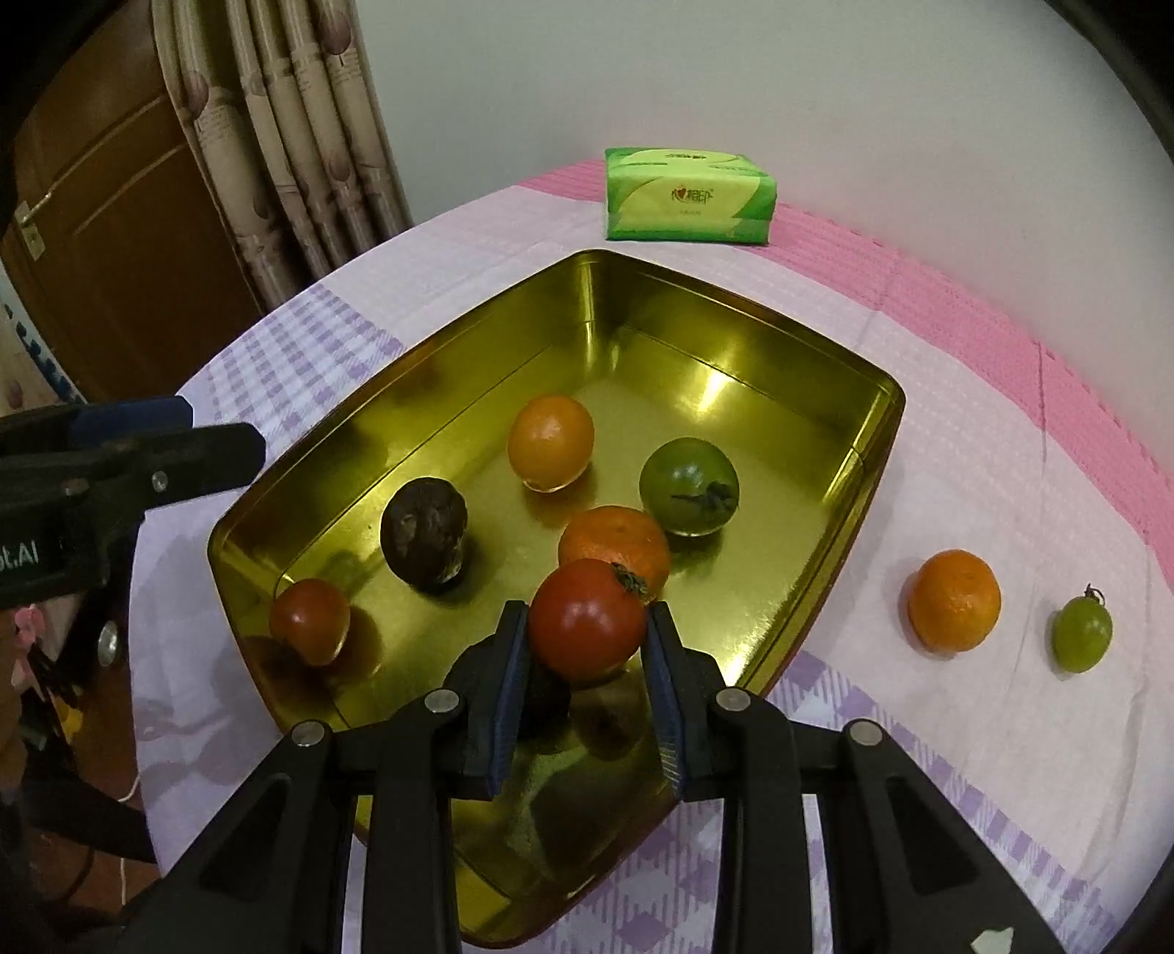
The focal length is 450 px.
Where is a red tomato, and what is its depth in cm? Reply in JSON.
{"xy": [588, 621], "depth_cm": 10.4}
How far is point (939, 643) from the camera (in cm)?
12.2
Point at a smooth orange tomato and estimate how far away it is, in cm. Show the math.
Location: (551, 441)
Edges: (541, 493), (560, 394)
Size in the image = sqrt((560 - 541)**2 + (493 - 394)**2) = 101 px
Real size ~ 3.9 cm
Distance = focal length * real size / size in the image = 450 * 3.9 / 101 = 17.4 cm
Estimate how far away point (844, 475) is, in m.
0.177
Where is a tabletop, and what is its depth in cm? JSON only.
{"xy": [954, 353], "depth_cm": 22.6}
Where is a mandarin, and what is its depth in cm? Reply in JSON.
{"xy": [617, 547], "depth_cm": 13.7}
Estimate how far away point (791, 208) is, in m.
0.356
